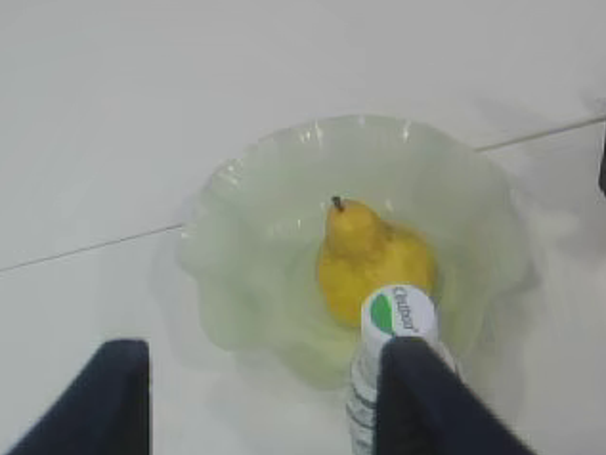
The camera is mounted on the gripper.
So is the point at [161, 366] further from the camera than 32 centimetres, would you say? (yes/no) Yes
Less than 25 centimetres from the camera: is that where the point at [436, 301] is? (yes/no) No
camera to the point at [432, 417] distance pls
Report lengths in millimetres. ~98 millimetres
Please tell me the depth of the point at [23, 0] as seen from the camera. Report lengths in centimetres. ~91.1 centimetres
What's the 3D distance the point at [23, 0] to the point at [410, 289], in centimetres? ~65.0 centimetres
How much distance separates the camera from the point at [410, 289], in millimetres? ~406 millimetres
